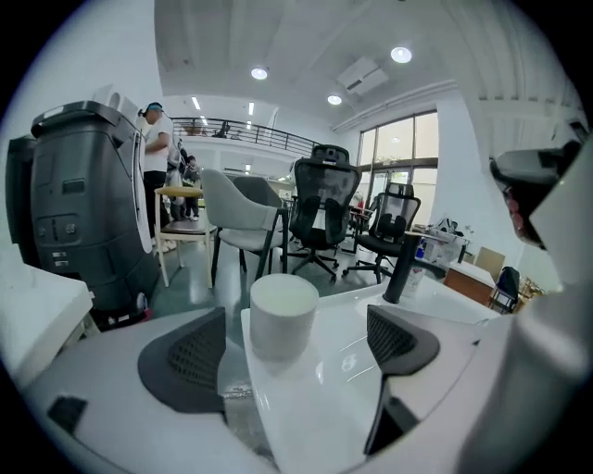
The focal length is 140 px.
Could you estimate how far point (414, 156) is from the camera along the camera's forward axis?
119.71 inches

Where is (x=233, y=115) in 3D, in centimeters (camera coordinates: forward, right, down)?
(440.3, -267.6, -515.7)

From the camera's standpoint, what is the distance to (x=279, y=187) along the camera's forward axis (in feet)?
18.877

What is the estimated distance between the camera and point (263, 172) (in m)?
5.488

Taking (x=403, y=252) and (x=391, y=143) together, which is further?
(x=391, y=143)

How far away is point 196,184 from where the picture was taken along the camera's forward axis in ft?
8.213

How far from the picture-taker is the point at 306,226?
1.140 metres

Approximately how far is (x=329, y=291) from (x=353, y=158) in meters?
5.749

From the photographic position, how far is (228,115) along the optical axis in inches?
171.15

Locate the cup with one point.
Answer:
[283,313]

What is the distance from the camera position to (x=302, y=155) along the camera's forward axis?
5146mm

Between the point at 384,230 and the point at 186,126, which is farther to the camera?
the point at 186,126

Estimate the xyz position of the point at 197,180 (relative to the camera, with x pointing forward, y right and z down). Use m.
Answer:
(2.494, -2.143, -1.233)

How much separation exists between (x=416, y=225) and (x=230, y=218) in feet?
13.418

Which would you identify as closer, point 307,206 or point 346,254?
point 307,206

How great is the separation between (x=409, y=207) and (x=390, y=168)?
3762mm

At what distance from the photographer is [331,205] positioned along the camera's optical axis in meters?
1.096

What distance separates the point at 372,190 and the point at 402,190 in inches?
149.72
